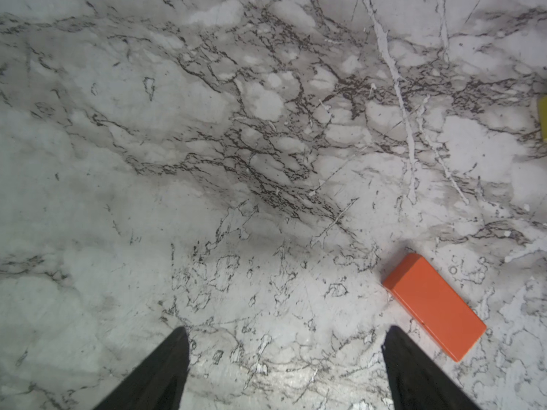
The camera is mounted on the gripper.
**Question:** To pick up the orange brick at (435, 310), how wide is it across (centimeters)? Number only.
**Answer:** 3.0

